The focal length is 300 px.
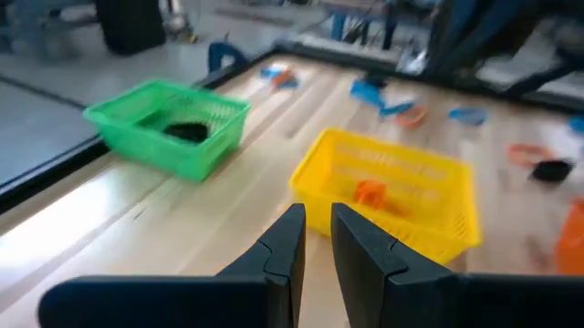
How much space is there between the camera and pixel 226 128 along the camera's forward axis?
0.33 meters

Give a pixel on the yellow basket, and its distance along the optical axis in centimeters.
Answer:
(392, 193), 32.8 centimeters

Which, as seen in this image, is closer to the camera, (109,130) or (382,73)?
(109,130)

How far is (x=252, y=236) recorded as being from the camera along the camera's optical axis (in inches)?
10.82

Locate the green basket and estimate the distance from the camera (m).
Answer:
(169, 126), 0.371 m

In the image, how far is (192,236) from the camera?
26.9 centimetres

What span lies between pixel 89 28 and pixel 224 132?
4438 mm

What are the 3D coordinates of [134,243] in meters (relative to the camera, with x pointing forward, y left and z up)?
(0.258, 0.140, -0.068)

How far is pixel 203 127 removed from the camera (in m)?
0.38

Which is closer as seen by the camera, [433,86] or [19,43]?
[433,86]

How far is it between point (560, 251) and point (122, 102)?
492 millimetres

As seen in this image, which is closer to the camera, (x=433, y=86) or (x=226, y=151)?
(x=226, y=151)

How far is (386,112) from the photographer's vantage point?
19.55 inches

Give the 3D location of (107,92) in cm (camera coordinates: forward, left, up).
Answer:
(241.3, 153.9, 61.1)

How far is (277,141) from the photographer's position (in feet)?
1.33

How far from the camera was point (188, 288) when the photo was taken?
0.04 meters

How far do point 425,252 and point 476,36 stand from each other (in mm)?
177

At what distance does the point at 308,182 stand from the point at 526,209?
25.3 centimetres

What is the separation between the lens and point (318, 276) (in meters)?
0.25

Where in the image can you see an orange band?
[370,192]
